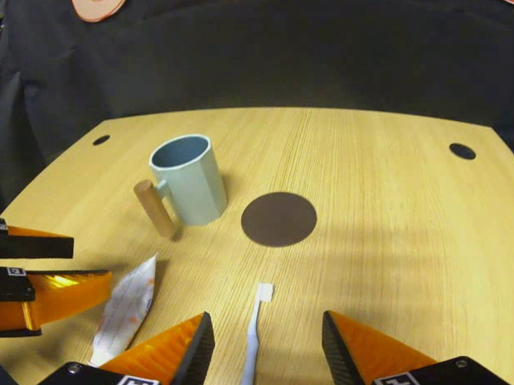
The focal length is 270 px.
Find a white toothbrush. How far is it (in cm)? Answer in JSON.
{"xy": [250, 353], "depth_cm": 20.0}
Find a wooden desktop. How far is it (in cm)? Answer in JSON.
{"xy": [443, 262], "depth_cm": 23.7}
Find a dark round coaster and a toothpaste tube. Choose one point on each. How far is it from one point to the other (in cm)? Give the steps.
Dark round coaster: pixel (278, 218), depth: about 31.8 cm
Toothpaste tube: pixel (124, 308), depth: about 23.4 cm
Difference in the image plane: about 19.6 cm
Depth difference = 31.8 - 23.4 = 8.4 cm
Total distance = sqrt(difference in the image plane^2 + depth difference^2) = sqrt(19.6^2 + 8.4^2) = 21.3 cm
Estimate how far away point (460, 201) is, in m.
0.293
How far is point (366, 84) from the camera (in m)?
0.451
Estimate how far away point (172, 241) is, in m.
0.311
